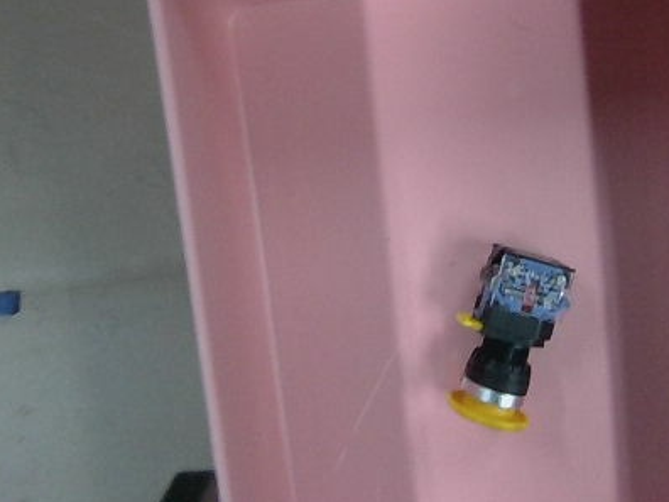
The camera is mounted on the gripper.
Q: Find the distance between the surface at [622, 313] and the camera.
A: 14.4in.
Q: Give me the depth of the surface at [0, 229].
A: 14.6in.
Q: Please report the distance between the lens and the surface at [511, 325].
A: 13.2in.
